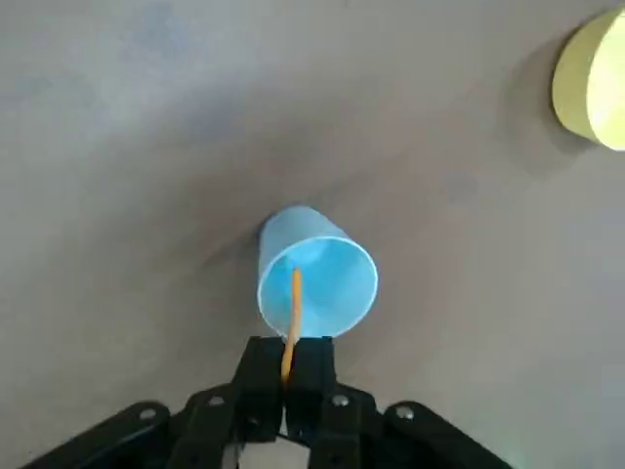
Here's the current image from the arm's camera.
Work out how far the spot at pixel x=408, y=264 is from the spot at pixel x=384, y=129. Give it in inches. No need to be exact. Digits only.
5
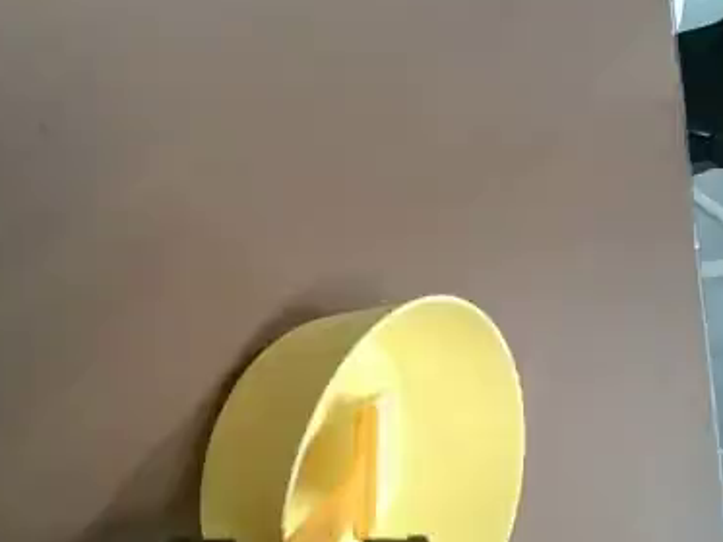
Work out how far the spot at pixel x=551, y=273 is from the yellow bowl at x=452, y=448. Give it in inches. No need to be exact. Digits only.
5
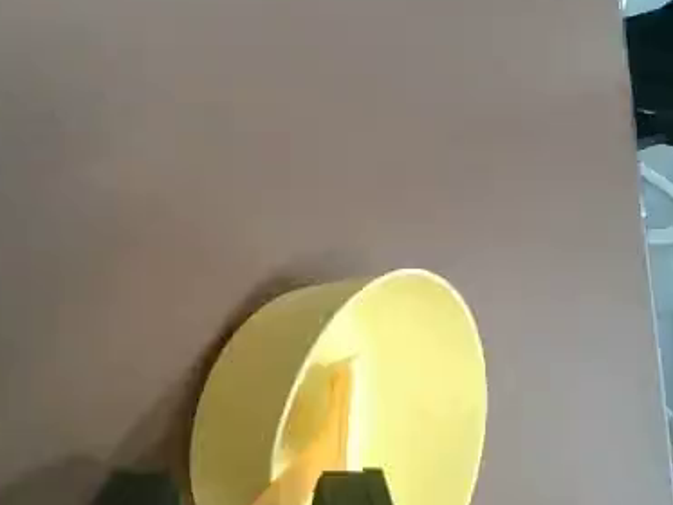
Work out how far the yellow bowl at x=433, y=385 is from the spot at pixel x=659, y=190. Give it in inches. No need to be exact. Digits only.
92
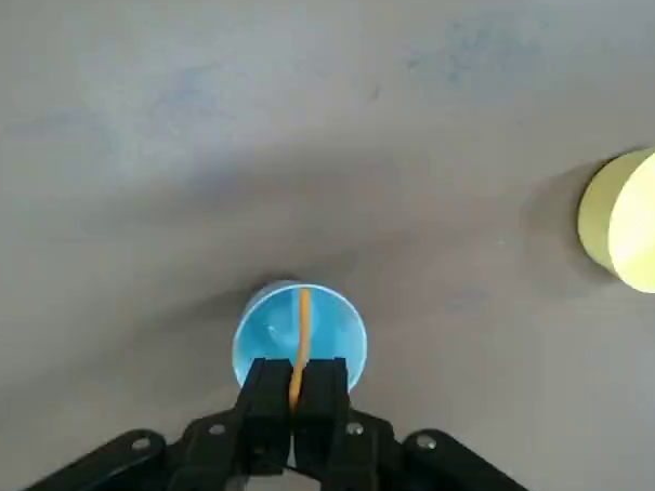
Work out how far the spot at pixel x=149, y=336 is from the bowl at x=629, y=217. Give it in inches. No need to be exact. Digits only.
16
